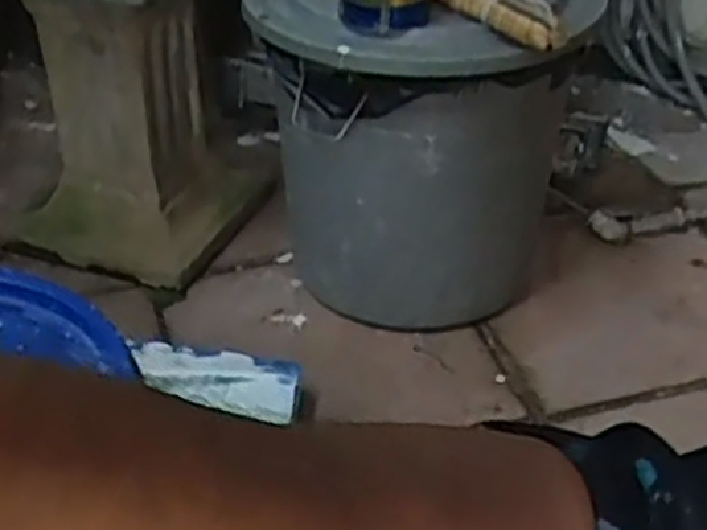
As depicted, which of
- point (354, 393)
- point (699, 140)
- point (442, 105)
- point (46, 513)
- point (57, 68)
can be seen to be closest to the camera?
point (46, 513)

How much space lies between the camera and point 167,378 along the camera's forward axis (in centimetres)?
115.8

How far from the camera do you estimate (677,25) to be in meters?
1.643

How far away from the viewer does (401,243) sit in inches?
46.16

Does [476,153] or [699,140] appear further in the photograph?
[699,140]

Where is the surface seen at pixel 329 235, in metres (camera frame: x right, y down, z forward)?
(-0.028, -0.034, 1.178)

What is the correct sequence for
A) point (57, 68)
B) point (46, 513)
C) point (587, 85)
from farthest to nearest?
point (587, 85)
point (57, 68)
point (46, 513)

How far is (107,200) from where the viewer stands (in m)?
1.376

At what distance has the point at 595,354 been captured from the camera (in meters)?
1.218

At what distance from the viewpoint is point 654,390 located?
46.79 inches

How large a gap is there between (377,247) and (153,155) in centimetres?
35.9

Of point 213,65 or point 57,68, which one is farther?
point 213,65

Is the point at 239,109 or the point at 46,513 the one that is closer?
the point at 46,513

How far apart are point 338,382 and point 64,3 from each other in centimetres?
56.5

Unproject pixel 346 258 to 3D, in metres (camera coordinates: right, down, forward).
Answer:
(-0.008, -0.008, 1.195)

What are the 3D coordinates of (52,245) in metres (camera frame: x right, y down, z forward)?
(-0.426, -0.028, 1.413)

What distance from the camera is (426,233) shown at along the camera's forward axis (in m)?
1.173

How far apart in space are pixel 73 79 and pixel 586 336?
73.4cm

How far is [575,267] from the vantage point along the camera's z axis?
1322 mm

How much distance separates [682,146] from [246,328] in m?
0.744

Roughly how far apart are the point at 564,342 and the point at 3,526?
1.126 meters

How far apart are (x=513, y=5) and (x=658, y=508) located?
2.631ft

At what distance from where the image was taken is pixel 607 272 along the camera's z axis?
1328 mm
